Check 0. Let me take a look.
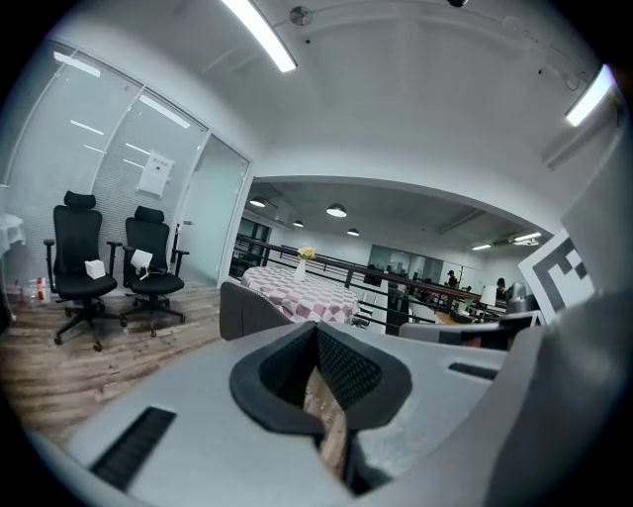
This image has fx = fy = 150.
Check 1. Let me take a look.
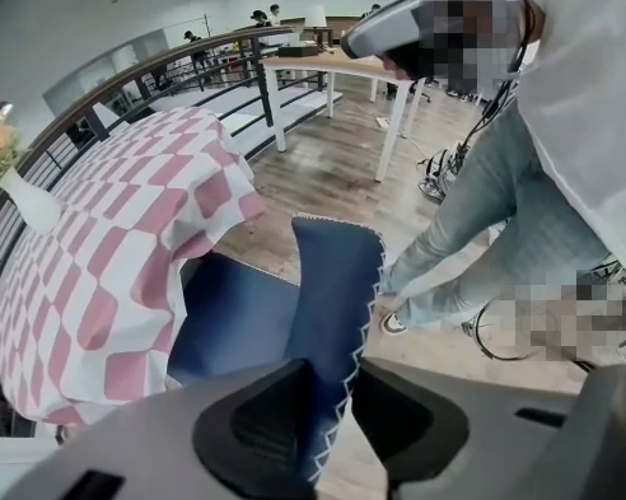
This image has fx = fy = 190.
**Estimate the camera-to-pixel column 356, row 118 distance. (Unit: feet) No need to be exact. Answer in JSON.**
{"result_ft": 7}

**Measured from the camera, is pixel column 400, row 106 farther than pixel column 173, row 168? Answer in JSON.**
{"result": true}

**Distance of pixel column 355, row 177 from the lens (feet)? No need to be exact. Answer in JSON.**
{"result_ft": 5}

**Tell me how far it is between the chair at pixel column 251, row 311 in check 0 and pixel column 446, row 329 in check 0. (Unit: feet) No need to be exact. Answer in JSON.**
{"result_ft": 2}

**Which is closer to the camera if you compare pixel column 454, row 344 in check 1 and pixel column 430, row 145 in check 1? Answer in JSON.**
{"result": "pixel column 454, row 344 in check 1"}

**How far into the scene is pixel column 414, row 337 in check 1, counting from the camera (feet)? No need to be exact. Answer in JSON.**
{"result_ft": 3}

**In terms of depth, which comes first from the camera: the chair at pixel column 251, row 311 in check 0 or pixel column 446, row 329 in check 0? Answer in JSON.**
{"result": "pixel column 446, row 329 in check 0"}

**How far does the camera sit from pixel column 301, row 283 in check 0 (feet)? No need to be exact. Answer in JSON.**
{"result_ft": 4}

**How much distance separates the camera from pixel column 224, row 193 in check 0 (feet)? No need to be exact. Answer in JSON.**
{"result_ft": 7}

